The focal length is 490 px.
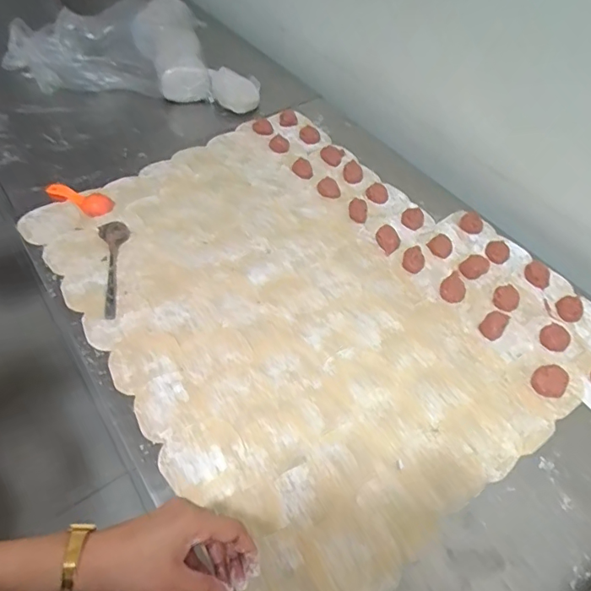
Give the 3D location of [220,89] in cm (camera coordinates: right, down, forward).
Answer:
(-13.2, -36.3, 86.4)

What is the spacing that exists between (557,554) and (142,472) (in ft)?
1.37

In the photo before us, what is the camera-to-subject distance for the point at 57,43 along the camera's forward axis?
87.9 centimetres

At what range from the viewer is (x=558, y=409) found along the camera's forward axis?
56.1 centimetres

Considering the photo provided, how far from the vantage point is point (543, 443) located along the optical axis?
1.759ft

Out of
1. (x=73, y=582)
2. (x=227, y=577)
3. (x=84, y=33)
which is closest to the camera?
(x=73, y=582)

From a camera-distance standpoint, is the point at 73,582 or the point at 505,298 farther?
the point at 505,298

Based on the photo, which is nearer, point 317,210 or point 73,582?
point 73,582

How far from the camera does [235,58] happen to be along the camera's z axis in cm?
115.9

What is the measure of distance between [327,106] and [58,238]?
0.53 m

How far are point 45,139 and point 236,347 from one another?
56.0 cm

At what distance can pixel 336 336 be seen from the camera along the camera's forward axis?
2.027ft

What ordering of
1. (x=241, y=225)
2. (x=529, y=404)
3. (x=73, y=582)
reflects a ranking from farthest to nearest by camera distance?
(x=241, y=225)
(x=529, y=404)
(x=73, y=582)

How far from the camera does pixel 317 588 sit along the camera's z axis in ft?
1.47

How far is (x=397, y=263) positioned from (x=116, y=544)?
48.9 cm

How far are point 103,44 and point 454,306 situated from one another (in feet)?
2.46

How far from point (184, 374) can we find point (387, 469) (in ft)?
0.83

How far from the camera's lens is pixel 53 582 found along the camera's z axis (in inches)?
13.44

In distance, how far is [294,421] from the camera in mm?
543

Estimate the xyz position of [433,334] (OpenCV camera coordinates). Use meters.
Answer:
(0.174, 0.050, 0.619)

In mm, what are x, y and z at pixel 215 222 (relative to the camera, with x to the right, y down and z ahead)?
(-120, -110, 736)

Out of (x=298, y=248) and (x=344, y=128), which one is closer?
(x=298, y=248)

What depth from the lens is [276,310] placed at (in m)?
0.65
